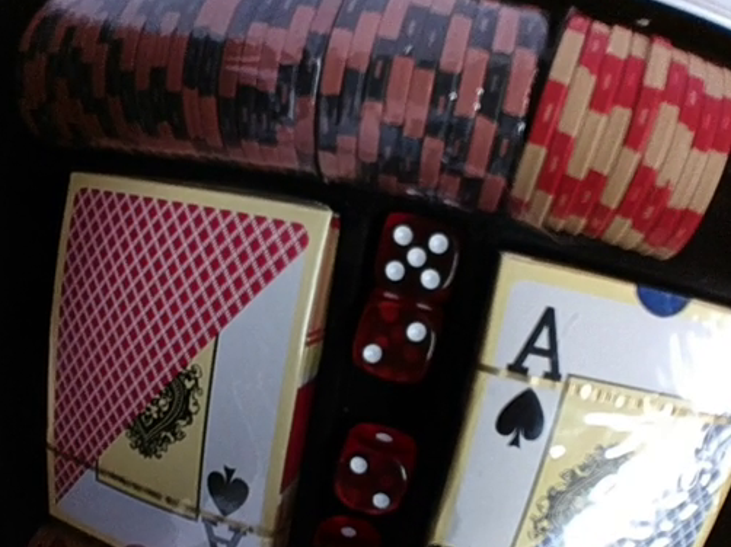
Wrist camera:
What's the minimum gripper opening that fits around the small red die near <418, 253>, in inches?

Approximately 0.6in.

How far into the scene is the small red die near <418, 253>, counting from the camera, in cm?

Maybe 9.3cm.

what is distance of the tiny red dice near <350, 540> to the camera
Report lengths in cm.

About 10.7cm from the camera.

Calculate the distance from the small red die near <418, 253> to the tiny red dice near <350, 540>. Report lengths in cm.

About 6.6cm, straight-line.

